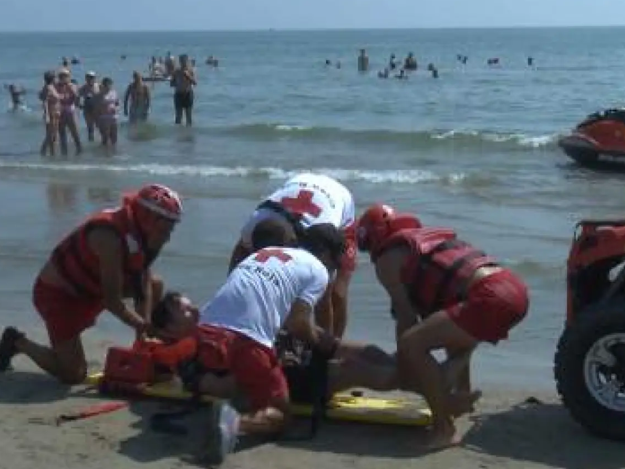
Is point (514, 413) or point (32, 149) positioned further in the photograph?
point (32, 149)

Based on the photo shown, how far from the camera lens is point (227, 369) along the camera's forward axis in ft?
18.5

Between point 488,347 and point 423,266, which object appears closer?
point 423,266

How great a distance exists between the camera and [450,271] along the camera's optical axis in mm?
5592

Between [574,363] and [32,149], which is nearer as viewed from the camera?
[574,363]

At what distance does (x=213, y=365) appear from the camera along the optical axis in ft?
18.5

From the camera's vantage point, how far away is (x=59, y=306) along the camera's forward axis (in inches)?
259

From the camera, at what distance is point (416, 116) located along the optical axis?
3158 centimetres

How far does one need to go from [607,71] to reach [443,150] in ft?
119

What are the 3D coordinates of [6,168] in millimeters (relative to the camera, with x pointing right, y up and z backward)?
(-4990, 1076, -20564)

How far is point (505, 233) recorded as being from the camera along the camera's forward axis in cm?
1246

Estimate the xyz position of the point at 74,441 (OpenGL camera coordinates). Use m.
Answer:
(-1.05, -0.91, -5.53)

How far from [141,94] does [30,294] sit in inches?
764

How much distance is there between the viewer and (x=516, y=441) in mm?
5614

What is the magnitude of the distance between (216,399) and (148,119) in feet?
84.4

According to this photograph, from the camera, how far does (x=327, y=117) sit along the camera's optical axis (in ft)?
107

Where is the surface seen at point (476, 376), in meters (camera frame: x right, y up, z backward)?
(0.93, -0.81, -7.03)

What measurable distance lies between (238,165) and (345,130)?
684 cm

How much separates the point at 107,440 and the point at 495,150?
61.2ft

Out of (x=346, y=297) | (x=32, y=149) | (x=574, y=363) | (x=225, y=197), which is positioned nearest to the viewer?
(x=574, y=363)

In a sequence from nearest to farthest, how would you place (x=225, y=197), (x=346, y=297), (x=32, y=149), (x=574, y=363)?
(x=574, y=363) < (x=346, y=297) < (x=225, y=197) < (x=32, y=149)

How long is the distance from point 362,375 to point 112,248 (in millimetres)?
1417

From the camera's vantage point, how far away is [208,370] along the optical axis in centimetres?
574
